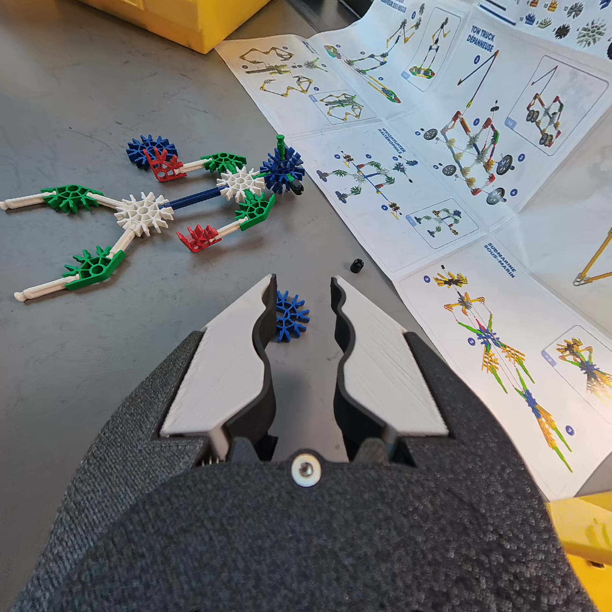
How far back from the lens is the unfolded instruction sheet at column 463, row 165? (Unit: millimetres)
294
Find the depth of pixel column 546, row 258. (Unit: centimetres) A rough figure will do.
24
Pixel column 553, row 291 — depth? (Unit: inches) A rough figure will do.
9
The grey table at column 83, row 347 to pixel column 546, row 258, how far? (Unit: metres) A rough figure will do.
0.38
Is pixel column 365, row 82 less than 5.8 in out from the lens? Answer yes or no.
No.
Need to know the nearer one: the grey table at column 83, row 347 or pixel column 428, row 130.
grey table at column 83, row 347
